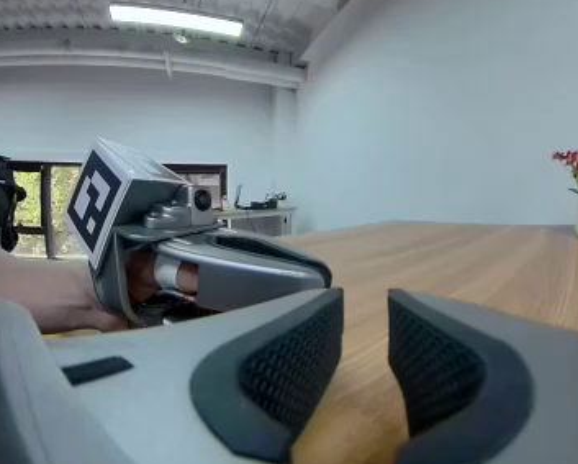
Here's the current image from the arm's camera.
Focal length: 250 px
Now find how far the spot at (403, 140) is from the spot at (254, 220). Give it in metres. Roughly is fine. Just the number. 2.1
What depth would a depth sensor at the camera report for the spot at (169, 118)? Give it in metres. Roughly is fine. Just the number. 2.9
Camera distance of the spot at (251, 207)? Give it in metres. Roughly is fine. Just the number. 2.5
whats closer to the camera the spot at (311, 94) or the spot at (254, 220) spot at (311, 94)
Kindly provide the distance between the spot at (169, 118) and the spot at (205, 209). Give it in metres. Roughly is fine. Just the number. 3.3
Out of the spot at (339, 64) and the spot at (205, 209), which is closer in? spot at (205, 209)
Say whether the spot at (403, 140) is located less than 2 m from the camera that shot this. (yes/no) yes
